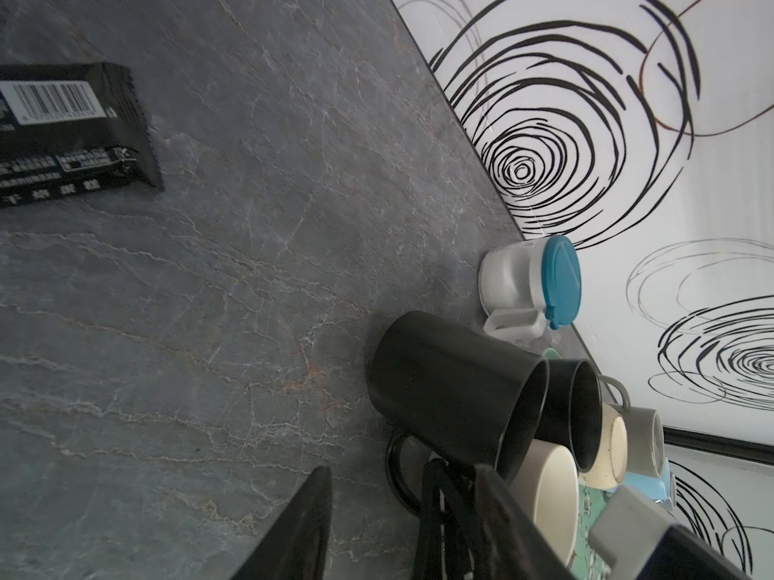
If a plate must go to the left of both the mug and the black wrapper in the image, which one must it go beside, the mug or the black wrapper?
The black wrapper.
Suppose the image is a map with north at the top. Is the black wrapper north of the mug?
Yes.
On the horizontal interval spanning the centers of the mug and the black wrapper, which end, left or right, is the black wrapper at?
Left.
